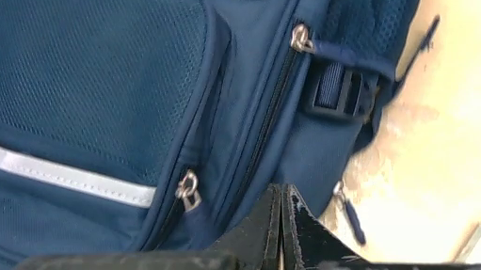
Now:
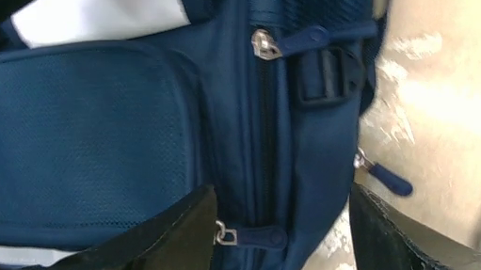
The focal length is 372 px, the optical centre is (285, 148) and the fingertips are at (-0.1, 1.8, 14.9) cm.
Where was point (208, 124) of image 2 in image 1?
[221, 85]
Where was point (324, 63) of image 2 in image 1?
[343, 81]
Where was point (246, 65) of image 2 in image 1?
[276, 48]
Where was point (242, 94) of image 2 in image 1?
[264, 70]
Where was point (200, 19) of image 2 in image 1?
out of view
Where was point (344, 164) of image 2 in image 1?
[324, 183]
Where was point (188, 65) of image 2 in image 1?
[225, 25]
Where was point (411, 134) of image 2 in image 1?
[391, 186]
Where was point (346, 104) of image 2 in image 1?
[347, 126]
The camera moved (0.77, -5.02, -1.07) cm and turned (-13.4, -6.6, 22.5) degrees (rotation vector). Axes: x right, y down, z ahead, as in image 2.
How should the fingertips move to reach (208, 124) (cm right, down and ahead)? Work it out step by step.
In image 1: (221, 85)
Lens distortion: small
Corrected for the turn = (221, 85) rotated by (13.4, 6.6, -22.5) degrees = (224, 17)
Shift in y = 17 - 124 = -107 px
Pixels from centre = 17 - 148 = -131 px
Depth = (focal length × move down - pixels from centre × move ahead) / shift = (372 × (-5.02) - (-131) × (-1.07)) / (-107) = (-1867.44 - 140.17) / (-107) = -2007.61 / (-107) = 18.8 cm
Right of the camera = (x - centre x) × depth / focal length = (208 - 285) × 18.8 / 372 = -3.9 cm
Down from the camera = (y - centre y) × depth / focal length = (124 - 148) × 18.8 / 372 = -1.2 cm
From the fingertips = (right, down, depth) - fingertips = (-3.9, -1.2, 18.8) - (-0.1, 1.8, 14.9) = (-3.8, -3.0, 3.9) cm
Would the fingertips close on that exact spot? no
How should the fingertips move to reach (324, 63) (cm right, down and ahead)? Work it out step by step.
In image 1: (343, 81)
Lens distortion: small
Corrected for the turn = (343, 81) rotated by (13.4, 6.6, -22.5) degrees = (342, -43)
Shift in y = -43 - 63 = -106 px
Pixels from centre = -43 - 148 = -191 px
Depth = (focal length × move down - pixels from centre × move ahead) / shift = (372 × (-5.02) - (-191) × (-1.07)) / (-106) = (-1867.44 - 204.37) / (-106) = -2071.81 / (-106) = 19.5 cm
Right of the camera = (x - centre x) × depth / focal length = (324 - 285) × 19.5 / 372 = 2.0 cm
Down from the camera = (y - centre y) × depth / focal length = (63 - 148) × 19.5 / 372 = -4.5 cm
From the fingertips = (right, down, depth) - fingertips = (2.0, -4.5, 19.5) - (-0.1, 1.8, 14.9) = (2.1, -6.3, 4.6) cm
Would the fingertips close on that exact spot? no
